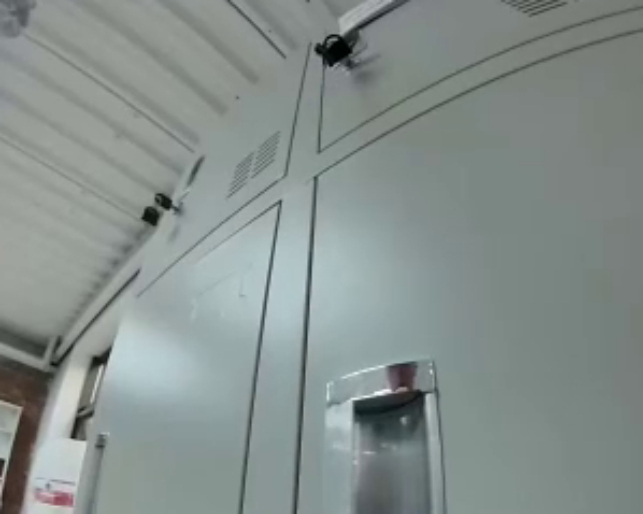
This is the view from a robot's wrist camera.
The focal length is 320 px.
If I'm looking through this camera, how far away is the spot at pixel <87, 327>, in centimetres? 286.6 cm.
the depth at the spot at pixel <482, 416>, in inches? 3.1 in, roughly.
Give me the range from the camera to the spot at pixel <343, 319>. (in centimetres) 13.4 cm, roughly.
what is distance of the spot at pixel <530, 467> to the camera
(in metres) Roughly 0.062 m from the viewpoint.
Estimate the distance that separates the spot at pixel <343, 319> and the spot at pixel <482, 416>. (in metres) roughly 0.069 m
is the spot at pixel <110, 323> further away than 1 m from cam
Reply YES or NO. YES
